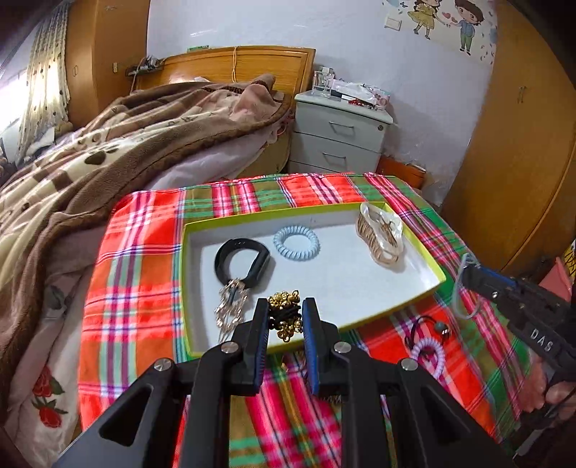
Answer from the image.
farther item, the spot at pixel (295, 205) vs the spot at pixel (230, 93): spot at pixel (230, 93)
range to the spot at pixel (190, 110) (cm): 77.8
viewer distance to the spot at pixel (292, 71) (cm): 92.9
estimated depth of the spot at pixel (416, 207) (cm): 36.4
